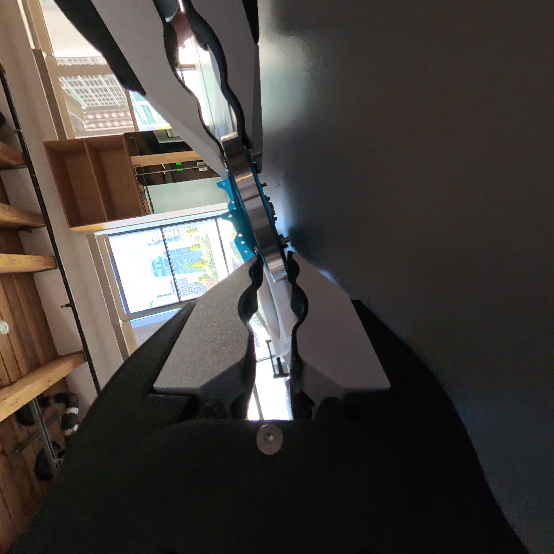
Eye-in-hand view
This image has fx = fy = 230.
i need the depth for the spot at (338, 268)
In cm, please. 11 centimeters
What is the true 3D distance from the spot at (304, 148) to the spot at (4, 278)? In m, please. 3.71 meters
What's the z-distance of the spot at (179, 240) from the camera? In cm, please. 350 centimeters
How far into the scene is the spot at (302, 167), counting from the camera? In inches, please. 5 inches
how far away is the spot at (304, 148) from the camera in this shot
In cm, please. 11 centimeters
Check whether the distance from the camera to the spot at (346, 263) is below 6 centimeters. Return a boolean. false
